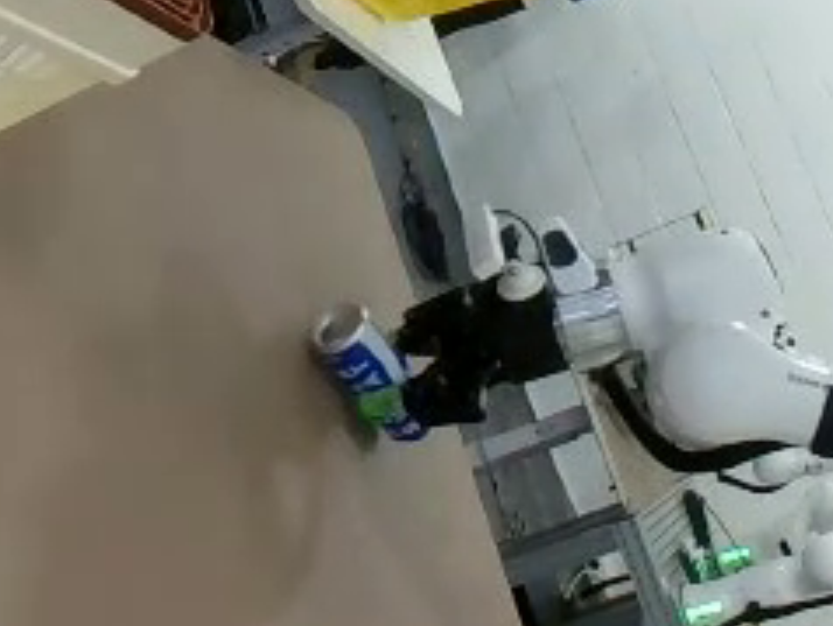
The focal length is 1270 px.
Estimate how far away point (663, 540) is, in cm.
243.0
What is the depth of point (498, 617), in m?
1.306
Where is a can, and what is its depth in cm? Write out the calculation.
Location: (351, 347)
Edge pixels: (325, 313), (418, 440)
Apparent size = √((418 − 325)² + (440 − 313)²) = 157 px
Physical size ≈ 13.7 cm
Distance from the camera = focal length × physical size ÷ apparent size = 1270 × 13.7 ÷ 157 = 110.8 cm
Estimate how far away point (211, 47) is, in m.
1.111
